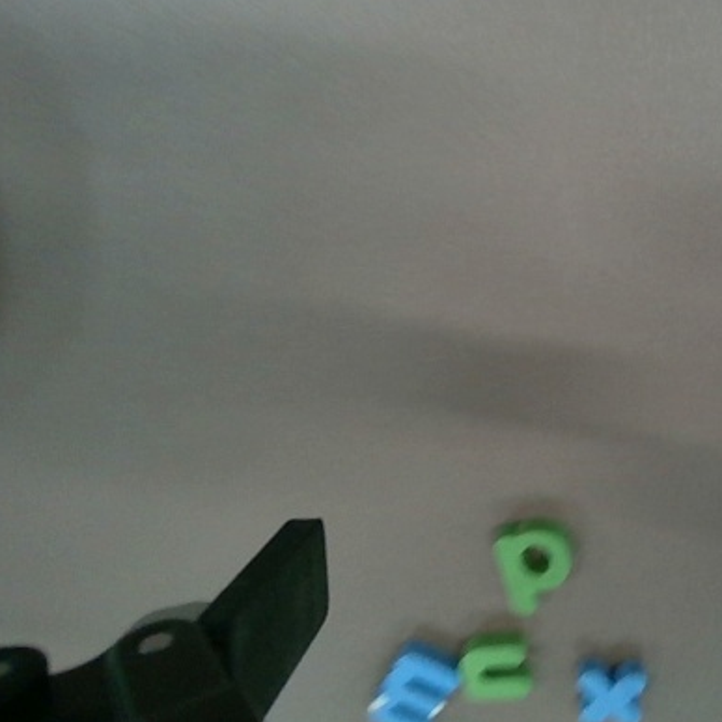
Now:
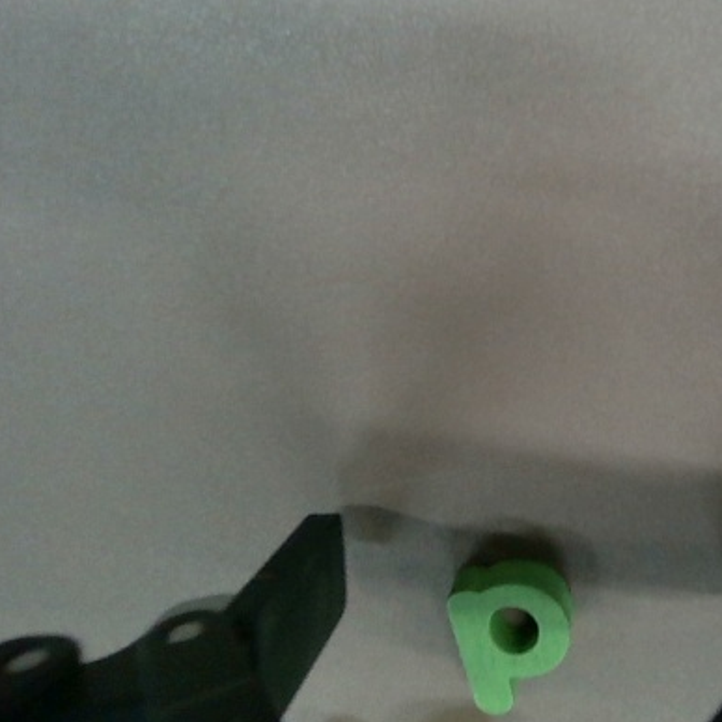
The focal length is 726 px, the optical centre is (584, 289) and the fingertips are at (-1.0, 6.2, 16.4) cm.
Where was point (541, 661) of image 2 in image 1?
[555, 578]
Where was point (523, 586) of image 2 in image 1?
[540, 532]
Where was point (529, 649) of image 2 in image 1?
[546, 571]
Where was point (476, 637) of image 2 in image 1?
[512, 566]
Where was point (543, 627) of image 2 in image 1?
[555, 557]
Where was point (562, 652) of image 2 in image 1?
[566, 571]
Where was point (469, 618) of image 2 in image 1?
[507, 555]
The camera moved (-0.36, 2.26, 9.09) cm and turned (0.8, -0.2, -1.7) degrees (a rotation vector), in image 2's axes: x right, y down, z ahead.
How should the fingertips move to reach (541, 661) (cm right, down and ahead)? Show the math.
Same point in image 1: (555, 578)
Lens distortion: small
Corrected for the turn = (555, 578) rotated by (-0.8, 0.2, 1.7) degrees = (549, 589)
Disparity in y = 589 − 661 = -72 px
Pixels from centre = 589 − 289 = 300 px
Depth = (focal length × move down − pixels from centre × move ahead) / disparity = (726 × 2.26 − 300 × 9.09) / (-72) = (1640.76 − 2727) / (-72) = -1086.24 / (-72) = 15.1 cm
Right of the camera = (x − centre x) × depth / focal length = (541 − 584) × 15.1 / 726 = -0.9 cm
Down from the camera = (y − centre y) × depth / focal length = (661 − 289) × 15.1 / 726 = 7.7 cm
Offset = (right, down, depth) − fingertips = (-0.9, 7.7, 15.1) − (-1.0, 6.2, 16.4) = (0.1, 1.5, -1.3) cm
Is that point where the fingertips would close? maybe
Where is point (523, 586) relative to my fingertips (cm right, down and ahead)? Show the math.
Same point in image 1: (540, 532)
Lens distortion: small
Corrected for the turn = (540, 532) rotated by (-0.8, 0.2, 1.7) degrees = (535, 542)
Disparity in y = 542 − 586 = -44 px
Pixels from centre = 542 − 289 = 253 px
Depth = (focal length × move down − pixels from centre × move ahead) / disparity = (726 × 2.26 − 253 × 9.09) / (-44) = (1640.76 − 2299.77) / (-44) = -659.01 / (-44) = 15.0 cm
Right of the camera = (x − centre x) × depth / focal length = (523 − 584) × 15.0 / 726 = -1.3 cm
Down from the camera = (y − centre y) × depth / focal length = (586 − 289) × 15.0 / 726 = 6.1 cm
Offset = (right, down, depth) − fingertips = (-1.3, 6.1, 15.0) − (-1.0, 6.2, 16.4) = (-0.3, -0.1, -1.4) cm
Is that point where the fingertips would close? yes
